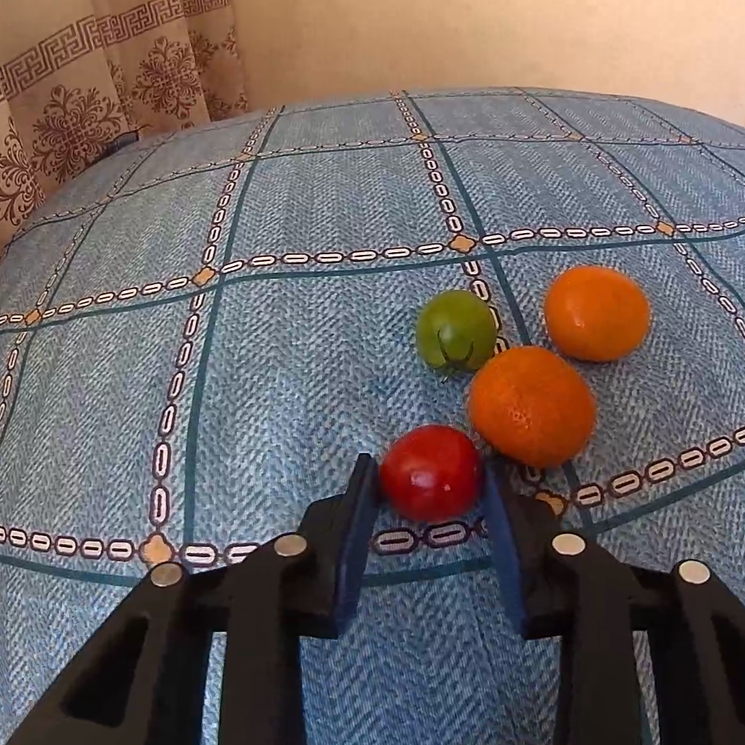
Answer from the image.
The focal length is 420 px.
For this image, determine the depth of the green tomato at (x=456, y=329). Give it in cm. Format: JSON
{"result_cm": 13.7}
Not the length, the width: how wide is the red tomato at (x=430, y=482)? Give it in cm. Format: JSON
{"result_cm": 2.8}
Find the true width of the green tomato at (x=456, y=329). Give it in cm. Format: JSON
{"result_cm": 2.8}
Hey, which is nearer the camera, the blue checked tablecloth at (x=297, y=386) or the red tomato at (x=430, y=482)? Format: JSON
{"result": "red tomato"}
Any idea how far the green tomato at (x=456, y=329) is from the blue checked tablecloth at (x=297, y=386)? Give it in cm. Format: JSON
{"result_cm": 6.0}
